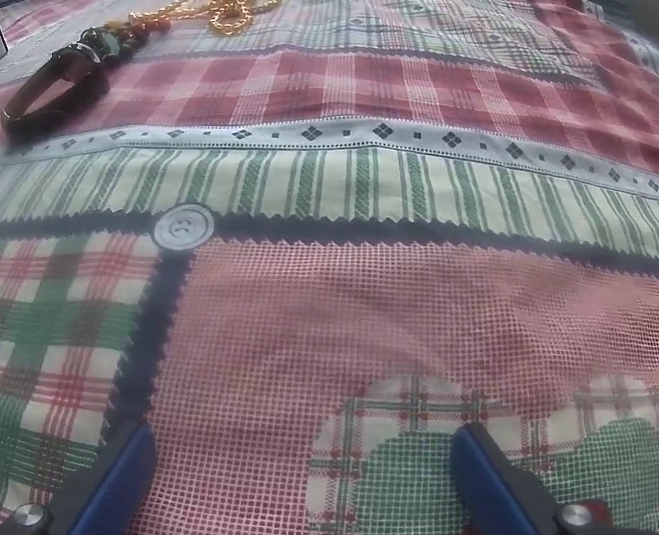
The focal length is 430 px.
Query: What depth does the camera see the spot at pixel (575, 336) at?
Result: From the viewpoint of this photo, the spot at pixel (575, 336) is 13 centimeters away.
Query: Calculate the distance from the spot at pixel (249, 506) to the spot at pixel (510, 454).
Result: In the real scene, the spot at pixel (249, 506) and the spot at pixel (510, 454) are separated by 7 centimeters, point to point.
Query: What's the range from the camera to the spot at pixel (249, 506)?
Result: Looking through the camera, the spot at pixel (249, 506) is about 10 centimeters away.
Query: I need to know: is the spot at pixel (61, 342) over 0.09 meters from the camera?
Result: yes
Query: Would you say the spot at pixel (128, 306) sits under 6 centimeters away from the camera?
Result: no
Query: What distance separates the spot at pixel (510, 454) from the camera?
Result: The distance between the lens and the spot at pixel (510, 454) is 11 centimeters.
